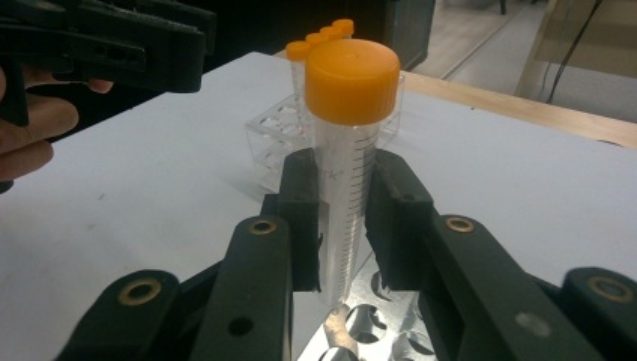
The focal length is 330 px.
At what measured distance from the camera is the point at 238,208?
1.014ft

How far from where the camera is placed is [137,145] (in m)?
0.396

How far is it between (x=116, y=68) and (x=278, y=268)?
10.1 centimetres

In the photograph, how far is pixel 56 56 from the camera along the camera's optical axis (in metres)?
0.106

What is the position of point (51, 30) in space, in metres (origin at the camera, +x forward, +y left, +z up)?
(0.102, 0.083, 0.047)

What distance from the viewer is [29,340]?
0.226m

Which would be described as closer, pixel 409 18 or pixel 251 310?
pixel 251 310

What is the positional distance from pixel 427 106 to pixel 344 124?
40.0 cm

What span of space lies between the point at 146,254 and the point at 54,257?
0.080 m

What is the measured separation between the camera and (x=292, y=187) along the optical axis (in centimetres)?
8.1

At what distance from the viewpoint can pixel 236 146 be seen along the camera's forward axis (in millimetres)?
384

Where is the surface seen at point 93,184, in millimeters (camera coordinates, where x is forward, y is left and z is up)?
(346, 239, -4)

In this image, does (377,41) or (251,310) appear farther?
(377,41)

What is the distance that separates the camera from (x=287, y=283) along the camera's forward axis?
5.9 centimetres

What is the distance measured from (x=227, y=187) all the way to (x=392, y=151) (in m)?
0.181

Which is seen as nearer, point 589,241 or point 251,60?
point 589,241

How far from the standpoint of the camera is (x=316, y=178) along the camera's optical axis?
0.269ft
